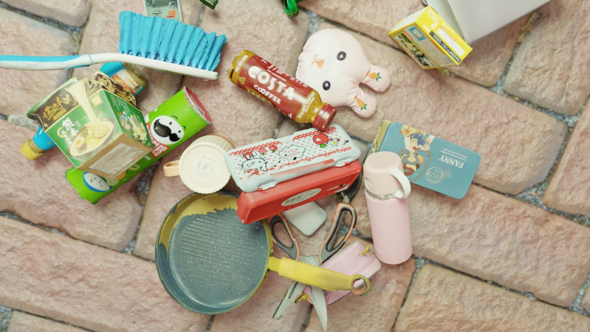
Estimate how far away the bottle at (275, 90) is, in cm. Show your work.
Edges: (232, 60), (331, 121)
Real size across the line of sight ≈ 18.0 cm
Apparent size = sqrt((331 - 232)^2 + (121 - 60)^2) = 116 px
Focal length ≈ 420 px
Depth = focal length * real size / apparent size = 420 * 18.0 / 116 = 65.2 cm
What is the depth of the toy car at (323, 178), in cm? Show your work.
Edges: (275, 188), (360, 163)
Real size across the line of sight ≈ 14.9 cm
Apparent size = sqrt((360 - 275)^2 + (188 - 163)^2) = 89 px
Depth = focal length * real size / apparent size = 420 * 14.9 / 89 = 70.3 cm
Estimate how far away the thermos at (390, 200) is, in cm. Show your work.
Edges: (385, 151), (393, 264)
Real size across the line of sight ≈ 18.3 cm
Apparent size = sqrt((393 - 385)^2 + (264 - 151)^2) = 113 px
Depth = focal length * real size / apparent size = 420 * 18.3 / 113 = 68.0 cm
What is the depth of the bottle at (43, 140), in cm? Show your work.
Edges: (20, 147), (140, 70)
Real size across the line of sight ≈ 22.3 cm
Apparent size = sqrt((140 - 20)^2 + (147 - 70)^2) = 143 px
Depth = focal length * real size / apparent size = 420 * 22.3 / 143 = 65.5 cm
